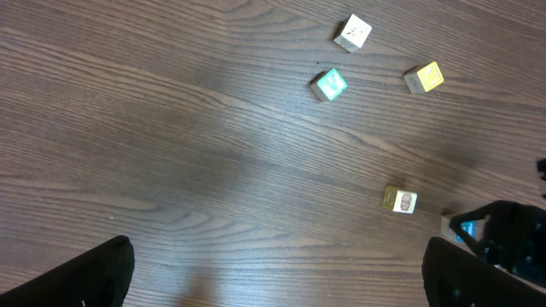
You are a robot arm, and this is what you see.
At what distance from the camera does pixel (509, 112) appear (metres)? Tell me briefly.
Pixel (509, 112) sits about 0.417 m away.
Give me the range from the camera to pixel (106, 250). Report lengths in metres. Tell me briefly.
Somewhere near 0.079 m.
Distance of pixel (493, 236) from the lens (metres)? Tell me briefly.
Estimated at 0.280 m.
